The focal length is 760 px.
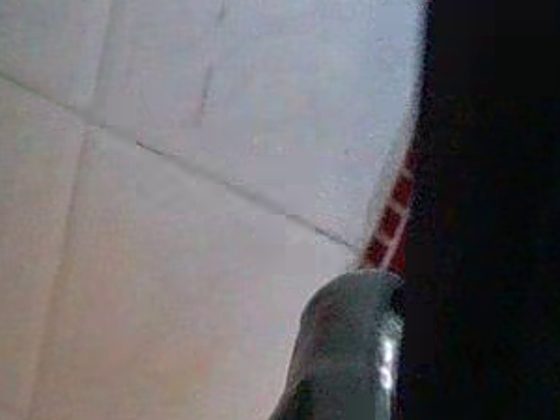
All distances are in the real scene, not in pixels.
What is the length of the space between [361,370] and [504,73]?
1.41 inches

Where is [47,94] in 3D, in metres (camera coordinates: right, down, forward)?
(-0.138, -0.068, 0.492)

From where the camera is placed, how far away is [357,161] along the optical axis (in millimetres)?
423

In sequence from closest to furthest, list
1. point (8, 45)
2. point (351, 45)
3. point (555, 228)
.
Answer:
point (555, 228)
point (351, 45)
point (8, 45)

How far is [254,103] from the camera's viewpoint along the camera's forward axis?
1.443ft

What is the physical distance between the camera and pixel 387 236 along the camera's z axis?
0.422 m

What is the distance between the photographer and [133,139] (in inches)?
18.81

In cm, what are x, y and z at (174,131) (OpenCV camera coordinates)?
(-6.0, -4.4, 46.5)

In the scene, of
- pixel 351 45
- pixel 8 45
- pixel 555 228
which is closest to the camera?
pixel 555 228

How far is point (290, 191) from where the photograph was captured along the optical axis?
44.5cm

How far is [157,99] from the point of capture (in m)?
0.464

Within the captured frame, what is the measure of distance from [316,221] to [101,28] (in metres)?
0.164

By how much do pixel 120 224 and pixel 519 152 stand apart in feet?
1.524

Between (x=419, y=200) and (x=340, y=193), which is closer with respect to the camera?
(x=419, y=200)

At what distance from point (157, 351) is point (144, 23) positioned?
20.8 centimetres

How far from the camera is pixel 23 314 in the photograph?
0.554 meters

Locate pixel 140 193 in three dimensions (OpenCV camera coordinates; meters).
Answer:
(-0.084, -0.009, 0.486)

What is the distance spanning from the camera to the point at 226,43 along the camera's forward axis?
17.19 inches

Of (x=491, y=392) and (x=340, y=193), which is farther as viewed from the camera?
(x=340, y=193)

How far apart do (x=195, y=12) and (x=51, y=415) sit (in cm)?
31.6

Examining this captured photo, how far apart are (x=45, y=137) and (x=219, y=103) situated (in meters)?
0.124

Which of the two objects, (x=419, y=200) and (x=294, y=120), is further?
(x=294, y=120)

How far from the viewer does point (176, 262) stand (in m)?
0.491
